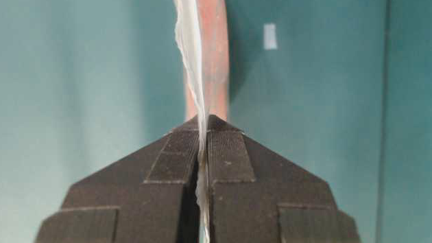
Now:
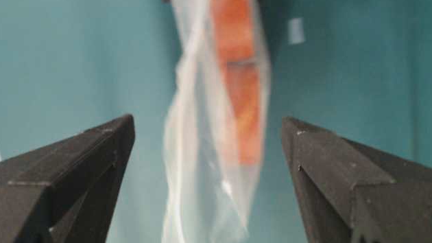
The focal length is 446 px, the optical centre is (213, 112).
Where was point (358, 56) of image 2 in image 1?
[333, 68]
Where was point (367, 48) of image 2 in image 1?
[343, 60]
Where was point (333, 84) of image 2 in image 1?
[305, 94]
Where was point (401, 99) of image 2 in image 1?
[372, 114]
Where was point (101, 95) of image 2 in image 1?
[61, 86]
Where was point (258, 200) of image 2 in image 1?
hidden
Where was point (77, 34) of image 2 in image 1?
[39, 20]
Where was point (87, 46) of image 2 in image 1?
[49, 33]
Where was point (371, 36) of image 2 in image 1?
[348, 48]
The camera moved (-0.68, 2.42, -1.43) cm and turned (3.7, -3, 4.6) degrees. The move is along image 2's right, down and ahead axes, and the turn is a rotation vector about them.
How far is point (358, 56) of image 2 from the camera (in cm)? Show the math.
Same point in image 1: (333, 68)
Lens distortion: small
With the camera's turn undone = (333, 68) rotated by (-3.7, 3, -4.6) degrees = (355, 86)
Parallax in y = 86 − 56 = 30 px
Pixels from centre = 86 − 112 = -26 px
Depth = (focal length × move down − pixels from centre × move ahead) ÷ parallax = (446 × 2.42 − (-26) × (-1.43)) ÷ 30 = (1079.32 − 37.18) ÷ 30 = 1042.14 ÷ 30 = 34.7 cm
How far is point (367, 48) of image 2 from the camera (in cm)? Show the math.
Same point in image 1: (343, 60)
Lens distortion: small
With the camera's turn undone = (343, 60) rotated by (-3.7, 3, -4.6) degrees = (364, 77)
Parallax in y = 77 − 48 = 29 px
Pixels from centre = 77 − 112 = -35 px
Depth = (focal length × move down − pixels from centre × move ahead) ÷ parallax = (446 × 2.42 − (-35) × (-1.43)) ÷ 29 = (1079.32 − 50.05) ÷ 29 = 1029.27 ÷ 29 = 35.5 cm
